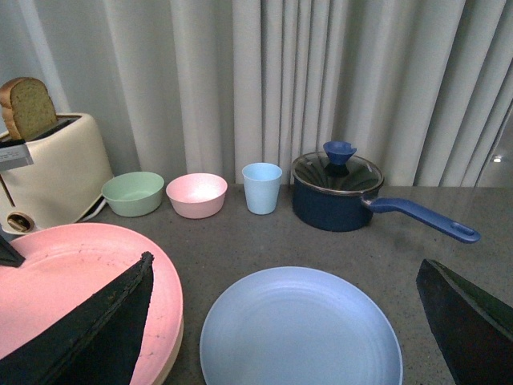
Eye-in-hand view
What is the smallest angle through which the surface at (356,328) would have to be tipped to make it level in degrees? 7
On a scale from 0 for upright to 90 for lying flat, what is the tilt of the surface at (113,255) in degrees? 29
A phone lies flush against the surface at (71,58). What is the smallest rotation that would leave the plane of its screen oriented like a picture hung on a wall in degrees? 2
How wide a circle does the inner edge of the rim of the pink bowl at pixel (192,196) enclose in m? 0.105
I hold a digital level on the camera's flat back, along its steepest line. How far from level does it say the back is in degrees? 60
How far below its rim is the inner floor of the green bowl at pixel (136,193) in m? 0.036
